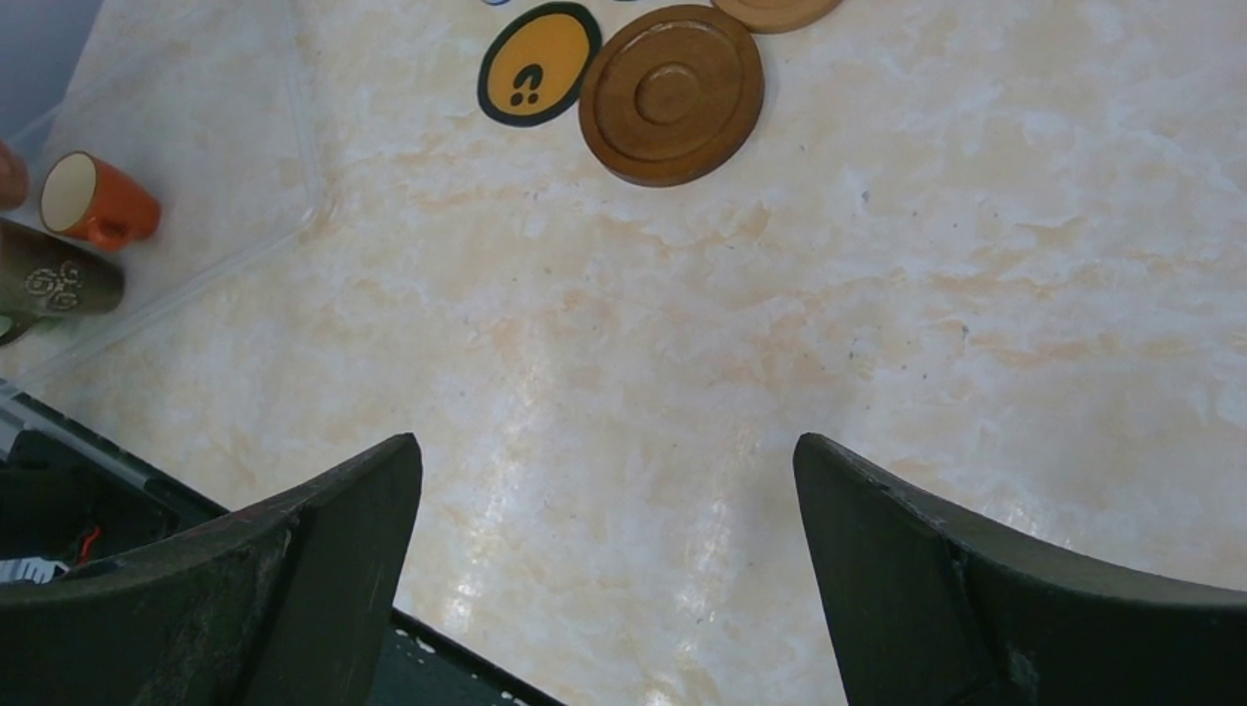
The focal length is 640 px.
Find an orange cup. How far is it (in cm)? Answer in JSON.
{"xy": [97, 209], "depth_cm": 46.3}
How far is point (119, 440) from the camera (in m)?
0.489
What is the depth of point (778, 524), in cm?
31.4
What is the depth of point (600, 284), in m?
0.371
